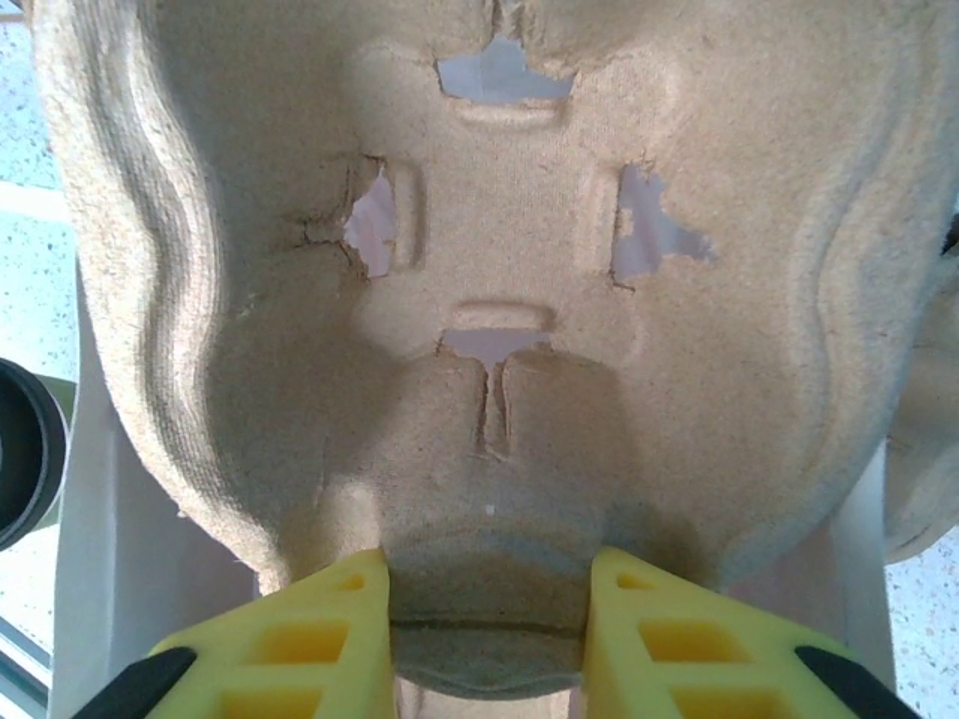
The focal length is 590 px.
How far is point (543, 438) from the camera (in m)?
0.095
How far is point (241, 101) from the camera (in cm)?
7.4
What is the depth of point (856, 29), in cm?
6.6
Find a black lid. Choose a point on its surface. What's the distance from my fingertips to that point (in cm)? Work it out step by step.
Where the fingertips would meet: at (490, 583), depth: about 9.3 cm
Black lid: at (18, 451), depth: about 23.7 cm
Forward = object depth - fingertip depth = 23.7 - 9.3 = 14.4 cm
Right of the fingertips: about -19.1 cm
Down from the fingertips: about 0.1 cm
Total distance = sqrt(forward^2 + right^2 + down^2) = sqrt(14.4^2 + (-19.1)^2 + 0.1^2) = 23.9 cm
